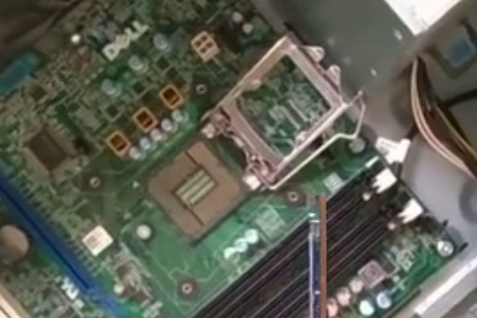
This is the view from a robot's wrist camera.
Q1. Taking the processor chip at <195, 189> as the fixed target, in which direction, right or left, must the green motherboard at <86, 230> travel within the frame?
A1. Right.

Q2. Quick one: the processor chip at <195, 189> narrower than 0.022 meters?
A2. No.

